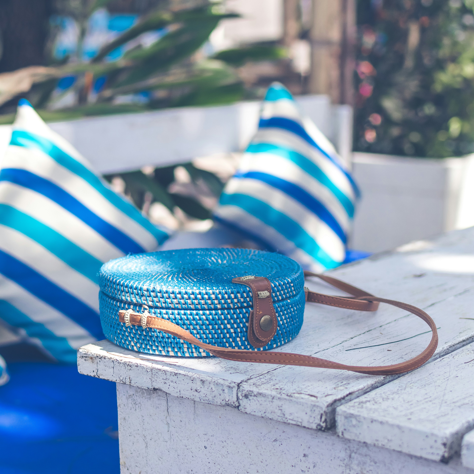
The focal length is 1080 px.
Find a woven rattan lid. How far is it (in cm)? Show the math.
Pixel: (197, 277)
Edges: (100, 280), (302, 274)
Size in pixels = sqrt((302 - 100)^2 + (280 - 274)^2) = 202 px
Physical size ≈ 22.1 cm
Distance = focal length * physical size / size in pixels = 1080 * 22.1 / 202 = 118.2 cm
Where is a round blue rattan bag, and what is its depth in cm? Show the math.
Pixel: (197, 298)
Edges: (99, 302), (304, 295)
Size in pixels = sqrt((304 - 99)^2 + (302 - 295)^2) = 205 px
Physical size ≈ 22.1 cm
Distance = focal length * physical size / size in pixels = 1080 * 22.1 / 205 = 116.4 cm
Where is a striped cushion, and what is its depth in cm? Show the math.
Pixel: (49, 239)
Edges: (27, 102), (55, 358)
Size in pixels = sqrt((55 - 27)^2 + (358 - 102)^2) = 258 px
Physical size ≈ 36.5 cm
Distance = focal length * physical size / size in pixels = 1080 * 36.5 / 258 = 152.8 cm
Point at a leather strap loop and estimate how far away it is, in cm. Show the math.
Pixel: (307, 359)
Edges: (120, 320), (437, 335)
Size in pixels = sqrt((437 - 120)^2 + (335 - 320)^2) = 317 px
Physical size ≈ 32.8 cm
Distance = focal length * physical size / size in pixels = 1080 * 32.8 / 317 = 111.7 cm
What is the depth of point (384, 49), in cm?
325.9
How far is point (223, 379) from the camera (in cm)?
108.5
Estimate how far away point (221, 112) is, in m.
2.02
